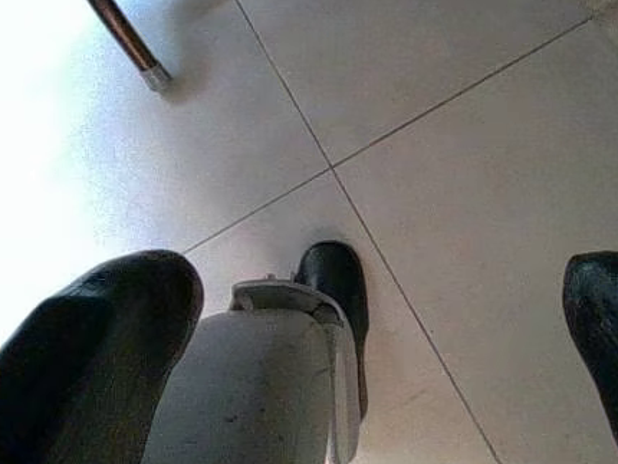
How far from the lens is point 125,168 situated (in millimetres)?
656

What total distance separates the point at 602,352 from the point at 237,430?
81mm

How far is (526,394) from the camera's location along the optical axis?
60.2cm

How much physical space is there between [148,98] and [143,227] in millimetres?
143

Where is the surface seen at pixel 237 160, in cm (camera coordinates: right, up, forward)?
(-7.7, 7.9, 63.8)

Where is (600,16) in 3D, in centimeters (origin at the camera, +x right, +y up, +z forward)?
(30.8, 22.8, 58.9)

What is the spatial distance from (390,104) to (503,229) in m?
0.18

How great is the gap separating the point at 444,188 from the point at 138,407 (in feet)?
1.82

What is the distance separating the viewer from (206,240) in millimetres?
645

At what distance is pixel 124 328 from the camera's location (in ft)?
0.25

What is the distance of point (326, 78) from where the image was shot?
24.46 inches

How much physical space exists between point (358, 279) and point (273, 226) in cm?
10.8

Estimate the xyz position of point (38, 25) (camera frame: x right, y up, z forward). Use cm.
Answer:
(-30.4, 23.3, 66.5)

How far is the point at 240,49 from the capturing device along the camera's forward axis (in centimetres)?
63.3

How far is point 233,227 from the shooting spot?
25.21 inches

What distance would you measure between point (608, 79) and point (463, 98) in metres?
0.15

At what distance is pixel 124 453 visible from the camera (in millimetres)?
80

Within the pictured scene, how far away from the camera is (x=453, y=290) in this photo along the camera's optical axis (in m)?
0.61
